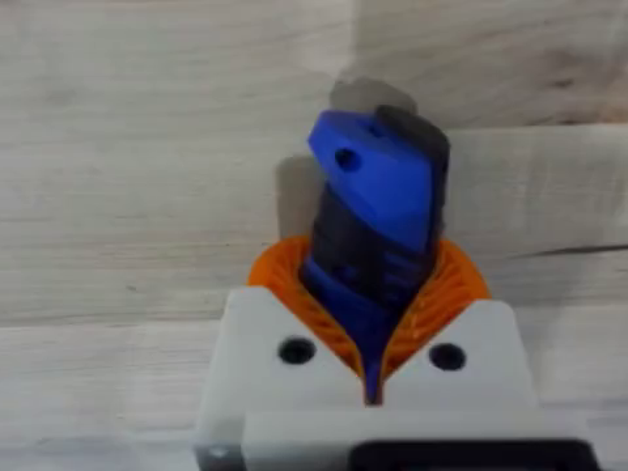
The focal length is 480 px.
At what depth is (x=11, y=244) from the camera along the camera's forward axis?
8.15 inches

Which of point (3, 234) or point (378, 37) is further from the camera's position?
point (3, 234)

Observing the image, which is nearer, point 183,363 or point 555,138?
point 555,138

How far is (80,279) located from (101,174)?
0.057 m

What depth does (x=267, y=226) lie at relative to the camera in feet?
0.634

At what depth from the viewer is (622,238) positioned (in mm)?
195

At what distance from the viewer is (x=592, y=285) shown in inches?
8.34

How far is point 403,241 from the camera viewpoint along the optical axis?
166mm

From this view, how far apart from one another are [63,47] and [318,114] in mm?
82

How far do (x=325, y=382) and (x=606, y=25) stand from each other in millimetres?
138

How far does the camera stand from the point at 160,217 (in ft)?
0.642

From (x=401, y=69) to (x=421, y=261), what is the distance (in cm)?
6.5

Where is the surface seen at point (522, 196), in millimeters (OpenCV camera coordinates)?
(82, -15, 181)

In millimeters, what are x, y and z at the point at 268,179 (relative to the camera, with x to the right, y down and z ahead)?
(-17, -21, 181)

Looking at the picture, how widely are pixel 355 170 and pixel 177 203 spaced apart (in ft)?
0.239

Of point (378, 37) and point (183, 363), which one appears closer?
point (378, 37)

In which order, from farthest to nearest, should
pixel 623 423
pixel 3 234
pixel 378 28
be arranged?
1. pixel 623 423
2. pixel 3 234
3. pixel 378 28

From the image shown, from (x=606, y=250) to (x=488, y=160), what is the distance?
7.8 centimetres

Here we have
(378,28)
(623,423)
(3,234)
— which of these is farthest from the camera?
(623,423)

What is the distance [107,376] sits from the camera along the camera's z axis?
256 mm

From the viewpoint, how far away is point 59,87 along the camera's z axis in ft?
0.542

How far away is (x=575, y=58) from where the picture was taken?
148mm

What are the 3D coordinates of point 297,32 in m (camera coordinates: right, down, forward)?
(-0.005, -0.064, 0.150)
